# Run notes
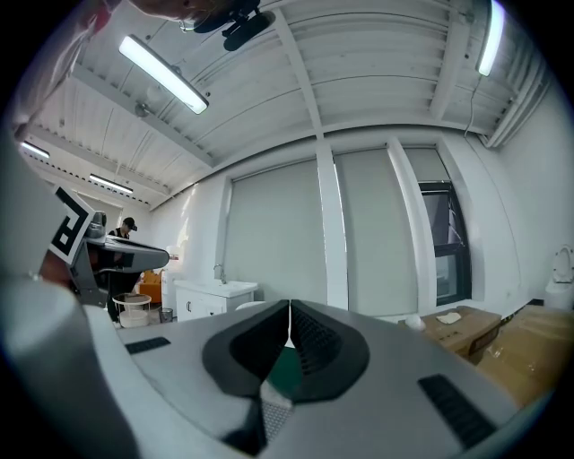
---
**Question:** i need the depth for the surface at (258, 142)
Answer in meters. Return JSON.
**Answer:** {"estimate_m": 1.77}

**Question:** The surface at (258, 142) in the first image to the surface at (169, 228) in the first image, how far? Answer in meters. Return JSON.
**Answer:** {"estimate_m": 2.78}

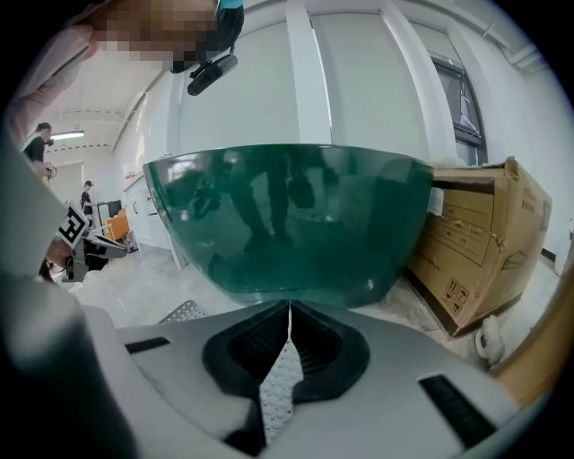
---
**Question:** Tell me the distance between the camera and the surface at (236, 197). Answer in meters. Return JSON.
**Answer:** {"estimate_m": 0.30}

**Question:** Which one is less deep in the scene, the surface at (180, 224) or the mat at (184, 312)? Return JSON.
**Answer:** {"estimate": "surface at (180, 224)"}

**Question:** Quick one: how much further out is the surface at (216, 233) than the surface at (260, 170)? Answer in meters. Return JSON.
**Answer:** {"estimate_m": 0.08}

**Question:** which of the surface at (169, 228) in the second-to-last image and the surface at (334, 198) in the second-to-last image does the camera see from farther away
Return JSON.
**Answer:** {"estimate": "surface at (169, 228) in the second-to-last image"}

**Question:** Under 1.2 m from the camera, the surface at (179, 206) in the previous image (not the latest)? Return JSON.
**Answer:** {"estimate": false}

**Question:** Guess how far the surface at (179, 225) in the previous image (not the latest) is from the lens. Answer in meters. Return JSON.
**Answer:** {"estimate_m": 2.41}

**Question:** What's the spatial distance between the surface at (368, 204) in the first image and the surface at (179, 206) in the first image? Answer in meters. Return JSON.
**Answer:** {"estimate_m": 3.61}

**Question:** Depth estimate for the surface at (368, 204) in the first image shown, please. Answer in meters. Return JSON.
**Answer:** {"estimate_m": 1.43}

